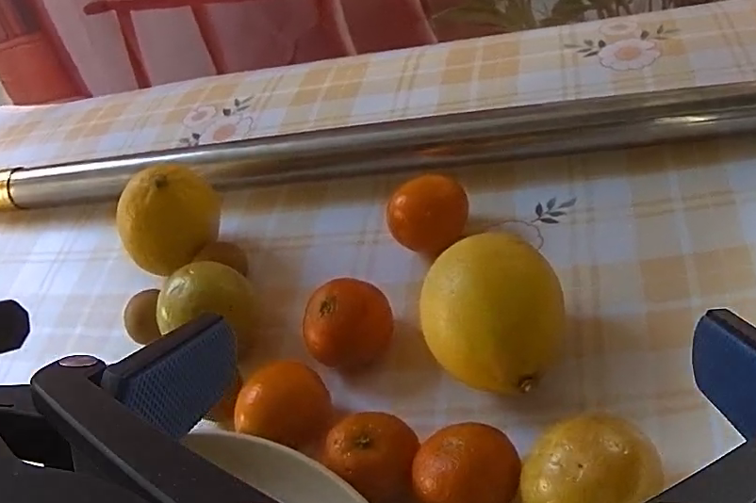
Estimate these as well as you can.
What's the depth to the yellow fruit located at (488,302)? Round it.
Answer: About 24 cm from the camera.
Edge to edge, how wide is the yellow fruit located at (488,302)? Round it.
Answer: The yellow fruit located at (488,302): about 5 cm.
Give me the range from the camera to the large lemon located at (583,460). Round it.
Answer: It's roughly 20 cm from the lens.
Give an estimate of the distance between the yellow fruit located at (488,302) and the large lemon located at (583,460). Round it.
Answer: ~7 cm
